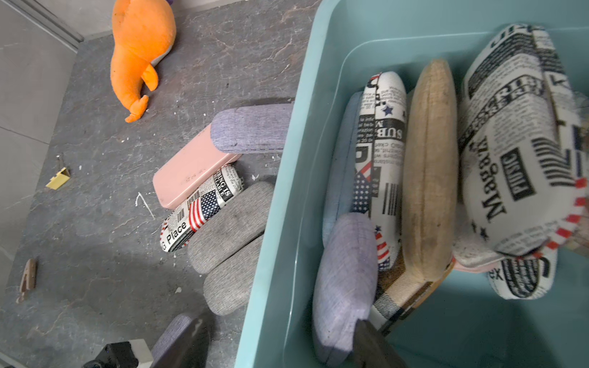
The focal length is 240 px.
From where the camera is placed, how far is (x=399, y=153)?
19.6cm

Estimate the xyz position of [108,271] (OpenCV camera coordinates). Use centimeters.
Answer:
(-34.2, 15.1, 42.4)

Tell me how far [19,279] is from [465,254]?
81.0 centimetres

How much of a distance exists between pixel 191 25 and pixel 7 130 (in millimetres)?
514

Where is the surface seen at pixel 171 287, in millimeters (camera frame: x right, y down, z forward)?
(-199, 156, 377)

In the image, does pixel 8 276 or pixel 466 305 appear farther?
pixel 8 276

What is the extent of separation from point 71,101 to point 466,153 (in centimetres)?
82.1

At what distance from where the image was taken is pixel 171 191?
15.14 inches

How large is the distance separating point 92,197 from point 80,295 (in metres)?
0.179

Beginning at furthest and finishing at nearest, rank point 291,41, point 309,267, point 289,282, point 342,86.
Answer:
point 291,41 → point 342,86 → point 309,267 → point 289,282

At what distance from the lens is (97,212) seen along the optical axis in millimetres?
469

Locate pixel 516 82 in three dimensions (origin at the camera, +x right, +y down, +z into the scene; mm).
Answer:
(128, -54, 148)

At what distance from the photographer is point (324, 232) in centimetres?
23.2

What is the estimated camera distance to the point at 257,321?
0.151 metres

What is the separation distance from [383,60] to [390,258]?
0.173 meters

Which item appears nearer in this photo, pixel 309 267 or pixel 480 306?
pixel 309 267

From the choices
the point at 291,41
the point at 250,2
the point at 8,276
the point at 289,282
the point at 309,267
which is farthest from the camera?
the point at 8,276

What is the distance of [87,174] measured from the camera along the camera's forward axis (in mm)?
504

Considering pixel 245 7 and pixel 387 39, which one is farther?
pixel 245 7

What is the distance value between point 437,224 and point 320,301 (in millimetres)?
97

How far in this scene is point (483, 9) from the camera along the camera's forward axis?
0.608 feet

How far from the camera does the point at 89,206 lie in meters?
0.479

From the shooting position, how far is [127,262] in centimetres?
41.6
